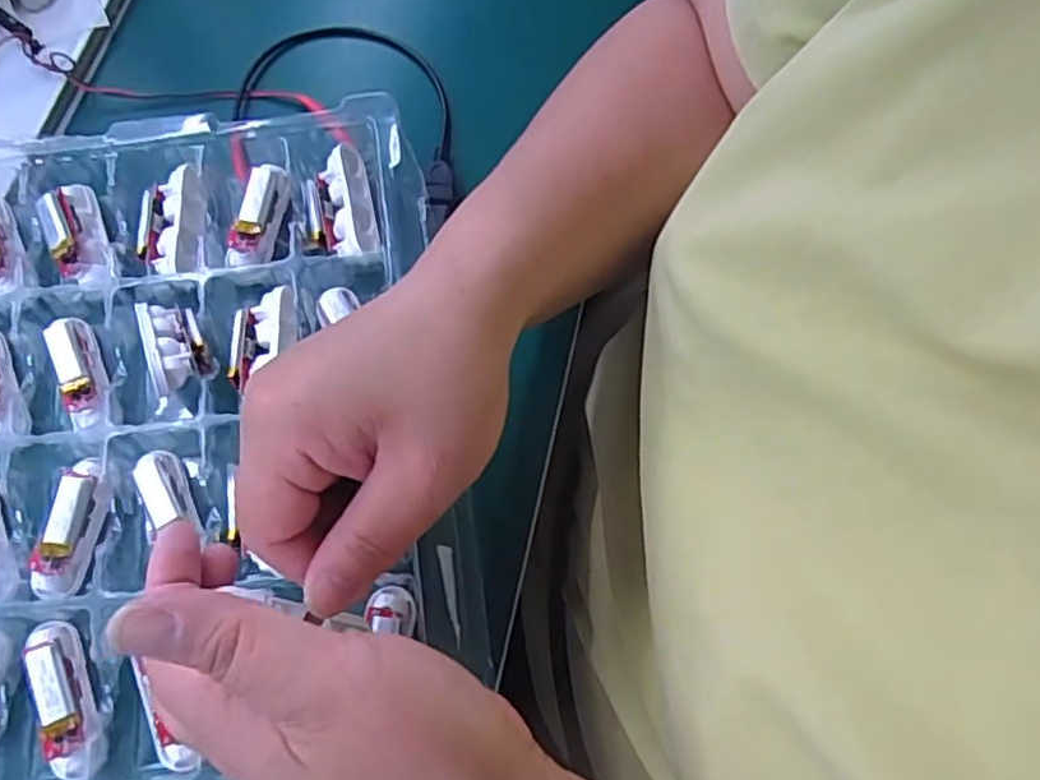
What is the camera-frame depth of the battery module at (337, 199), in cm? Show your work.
Edge pixels: (340, 142), (345, 256)
Real size across the line of sight ≈ 5.6 cm
Size in pixels = √((345 − 340)² + (256 − 142)²) = 114 px
Focal length ≈ 780 px
Distance = focal length × real size ÷ size in pixels = 780 × 5.6 ÷ 114 = 38.3 cm
